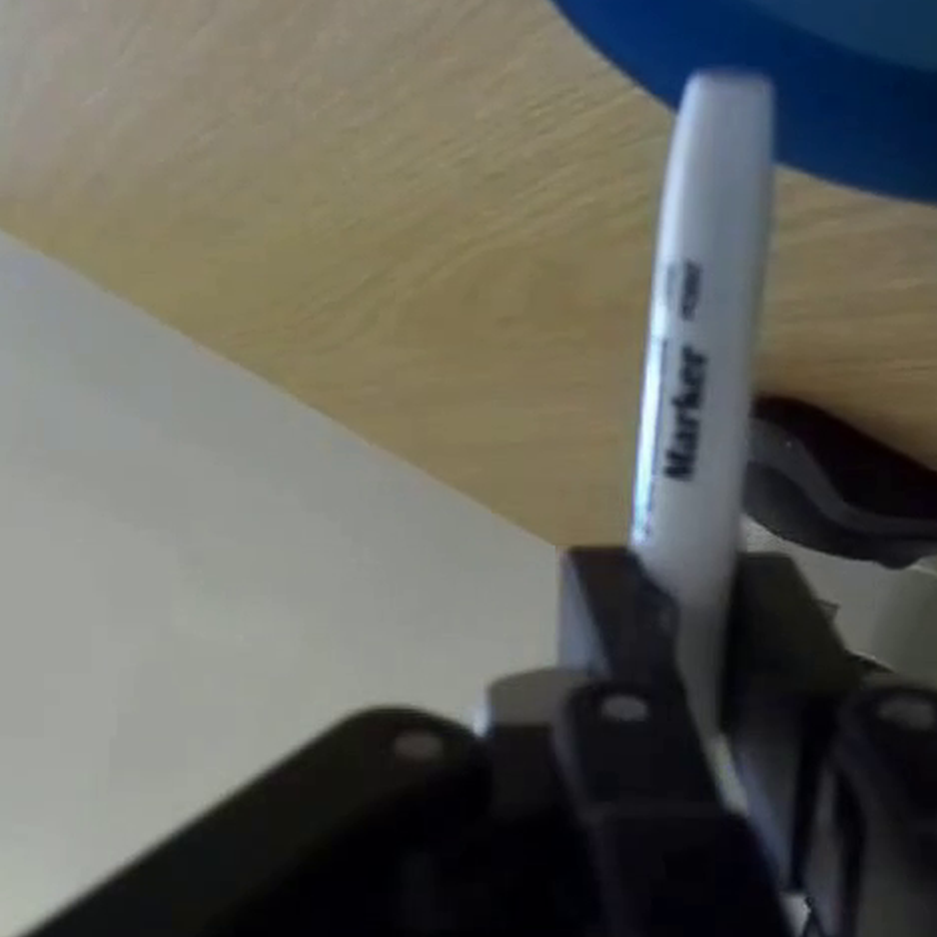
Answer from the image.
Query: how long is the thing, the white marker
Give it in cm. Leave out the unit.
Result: 5.6
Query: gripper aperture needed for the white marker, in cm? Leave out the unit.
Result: 1.1
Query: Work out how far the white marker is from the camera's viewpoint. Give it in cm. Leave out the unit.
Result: 15.0
